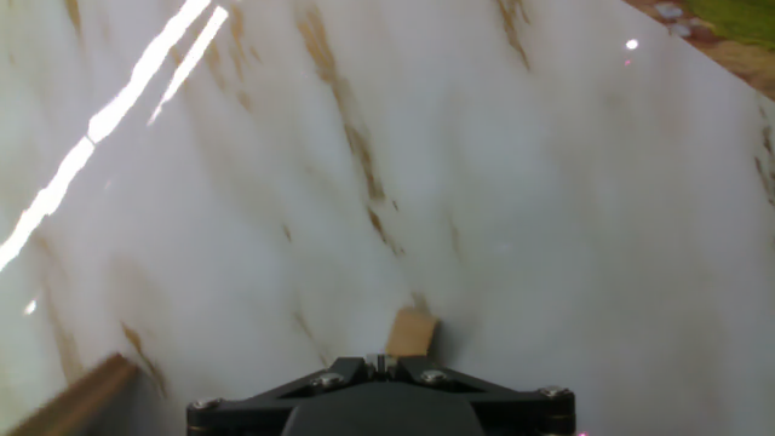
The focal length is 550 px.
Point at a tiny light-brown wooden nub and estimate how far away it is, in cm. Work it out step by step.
Position in the image: (415, 322)
Endpoints: (393, 328), (430, 341)
Size in pixels = sqrt((430 - 393)**2 + (341 - 328)**2) = 39 px
Physical size ~ 1.9 cm
Distance from the camera = focal length * physical size / size in pixels = 550 * 1.9 / 39 = 26.8 cm
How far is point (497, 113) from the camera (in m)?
0.26
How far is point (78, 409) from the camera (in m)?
0.24
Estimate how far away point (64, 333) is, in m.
0.30
